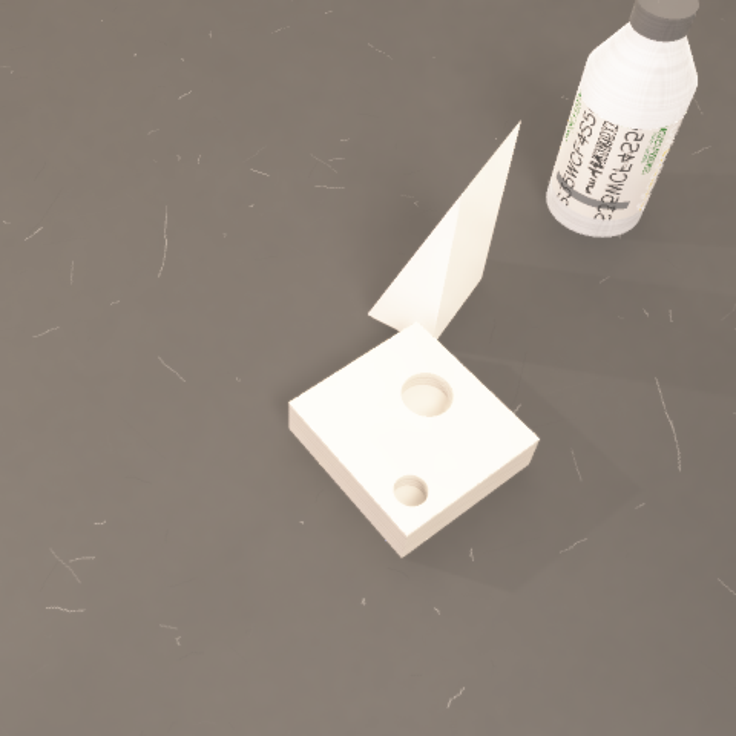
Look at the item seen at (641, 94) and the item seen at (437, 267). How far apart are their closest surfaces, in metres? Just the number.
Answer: 0.069
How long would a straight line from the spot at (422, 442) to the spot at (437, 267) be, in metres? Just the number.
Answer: 0.088
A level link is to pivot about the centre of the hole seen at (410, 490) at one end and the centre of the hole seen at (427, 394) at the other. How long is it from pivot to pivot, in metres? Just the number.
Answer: 0.055
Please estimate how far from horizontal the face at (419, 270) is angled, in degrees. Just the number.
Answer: 90
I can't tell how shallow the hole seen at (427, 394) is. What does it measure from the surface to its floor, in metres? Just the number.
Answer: 0.011
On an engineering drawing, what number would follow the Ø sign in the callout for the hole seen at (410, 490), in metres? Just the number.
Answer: 0.017
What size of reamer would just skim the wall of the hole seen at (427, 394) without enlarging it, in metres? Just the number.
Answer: 0.027
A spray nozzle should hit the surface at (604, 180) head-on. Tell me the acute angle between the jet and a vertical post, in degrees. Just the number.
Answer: 90
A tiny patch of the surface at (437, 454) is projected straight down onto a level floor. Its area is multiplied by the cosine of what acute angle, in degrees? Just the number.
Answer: 0
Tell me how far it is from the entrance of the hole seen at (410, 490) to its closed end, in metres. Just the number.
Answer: 0.011
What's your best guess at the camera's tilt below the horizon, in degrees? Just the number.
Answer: 55
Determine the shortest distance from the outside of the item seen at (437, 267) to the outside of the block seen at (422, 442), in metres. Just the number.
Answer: 0.007
